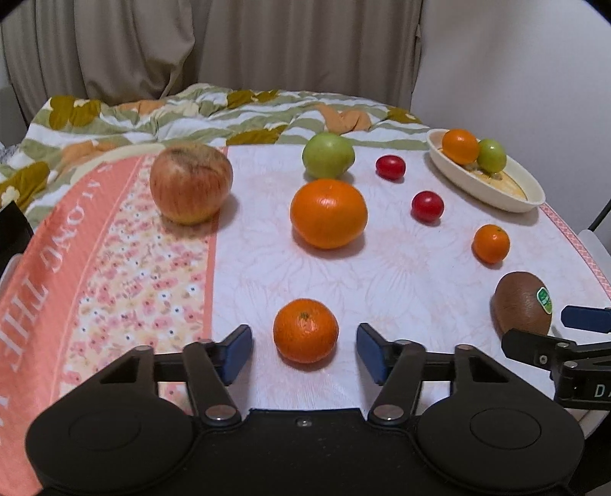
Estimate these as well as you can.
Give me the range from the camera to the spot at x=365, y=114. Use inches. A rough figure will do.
36 in or so.
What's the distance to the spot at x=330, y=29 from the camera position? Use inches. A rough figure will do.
Roughly 40 in.
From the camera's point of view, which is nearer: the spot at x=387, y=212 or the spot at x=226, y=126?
The spot at x=387, y=212 is in front.
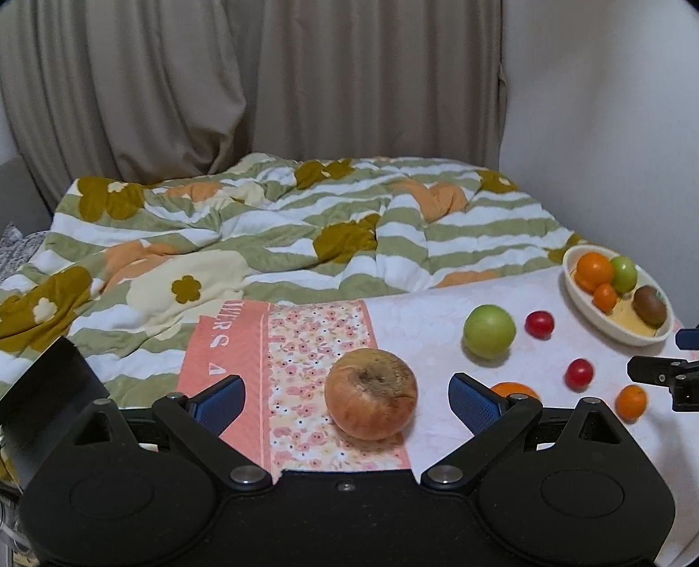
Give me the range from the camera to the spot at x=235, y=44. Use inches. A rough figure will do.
38 in or so.
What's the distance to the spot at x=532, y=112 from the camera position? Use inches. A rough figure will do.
Roughly 42 in.
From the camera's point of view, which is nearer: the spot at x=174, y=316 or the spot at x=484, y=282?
The spot at x=484, y=282 is in front.
